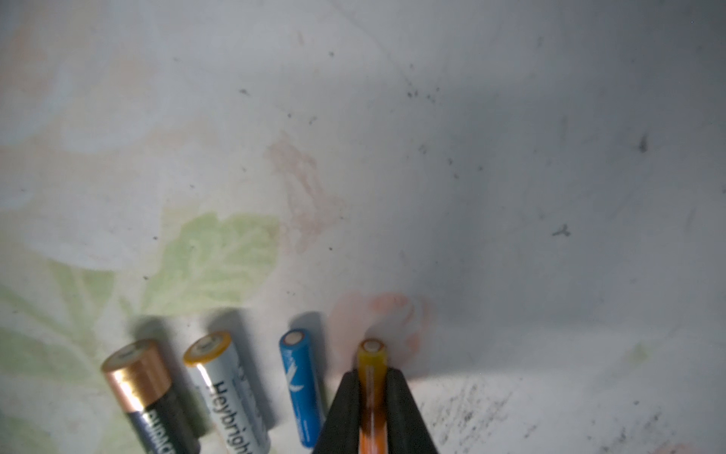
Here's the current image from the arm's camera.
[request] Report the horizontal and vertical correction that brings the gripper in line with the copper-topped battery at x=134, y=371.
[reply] 7.4 cm left / 1.5 cm up
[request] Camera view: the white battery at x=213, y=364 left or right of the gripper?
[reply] Left
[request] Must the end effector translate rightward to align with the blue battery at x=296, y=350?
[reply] No
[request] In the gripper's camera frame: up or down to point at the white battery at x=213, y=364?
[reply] Up
